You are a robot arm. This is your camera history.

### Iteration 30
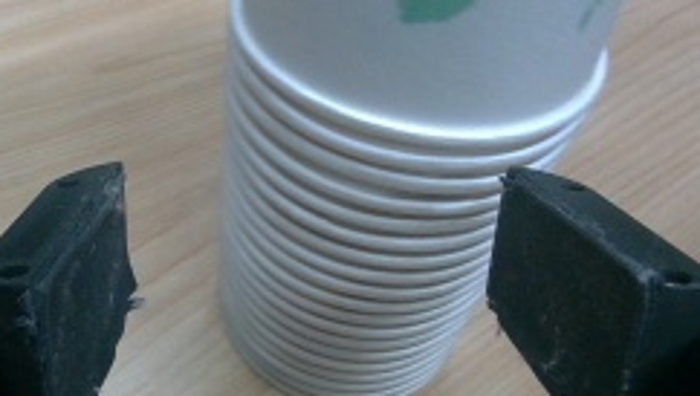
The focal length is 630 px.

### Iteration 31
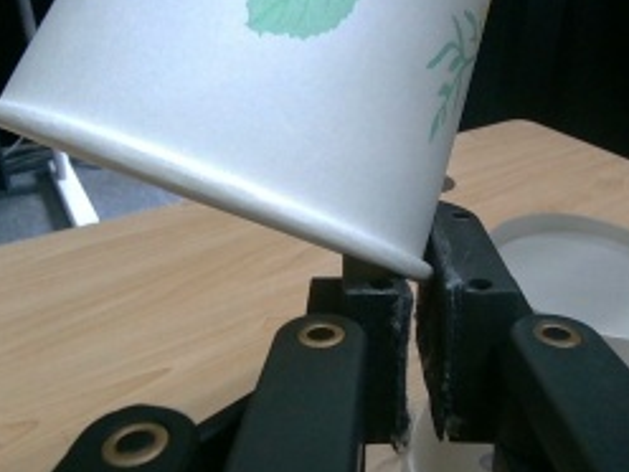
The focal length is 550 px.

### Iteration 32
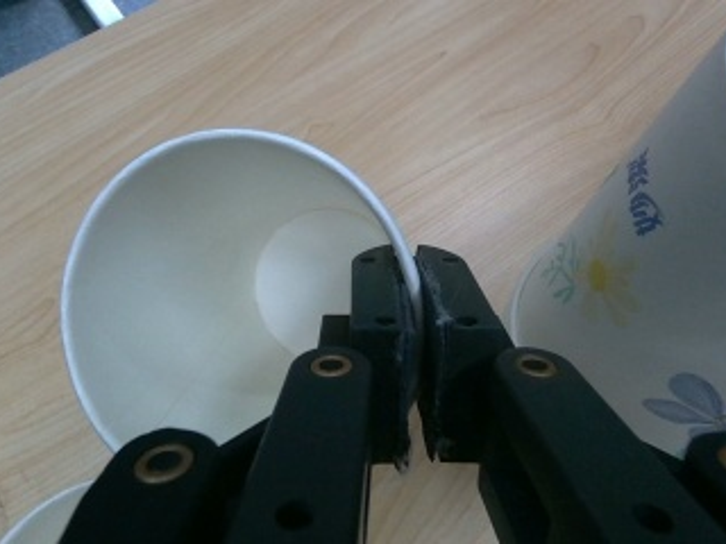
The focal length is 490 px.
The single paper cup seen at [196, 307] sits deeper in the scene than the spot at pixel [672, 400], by 80 mm.
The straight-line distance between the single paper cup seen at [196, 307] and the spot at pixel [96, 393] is 49 mm.
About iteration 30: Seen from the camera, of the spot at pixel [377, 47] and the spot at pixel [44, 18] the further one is the spot at pixel [44, 18].
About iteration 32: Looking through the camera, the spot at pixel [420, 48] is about 321 mm away.
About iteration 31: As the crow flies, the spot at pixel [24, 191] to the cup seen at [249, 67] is 1923 mm.
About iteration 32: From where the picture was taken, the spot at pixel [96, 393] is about 116 mm away.
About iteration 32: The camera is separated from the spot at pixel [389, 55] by 320 mm.
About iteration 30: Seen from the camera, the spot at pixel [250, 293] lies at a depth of 152 mm.
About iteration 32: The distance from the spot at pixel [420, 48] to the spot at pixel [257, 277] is 221 mm.
